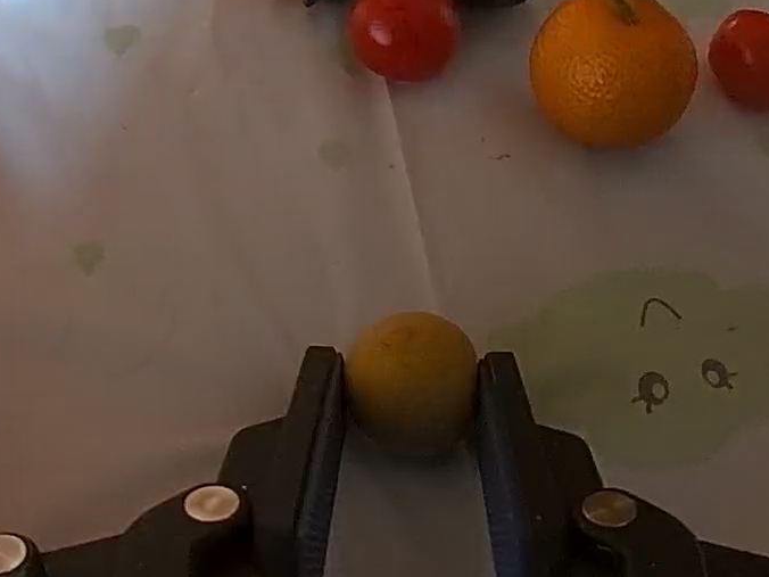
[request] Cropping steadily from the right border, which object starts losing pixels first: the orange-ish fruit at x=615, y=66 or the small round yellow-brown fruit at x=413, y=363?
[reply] The orange-ish fruit
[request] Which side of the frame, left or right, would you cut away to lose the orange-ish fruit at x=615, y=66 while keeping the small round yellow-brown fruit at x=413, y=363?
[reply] Right
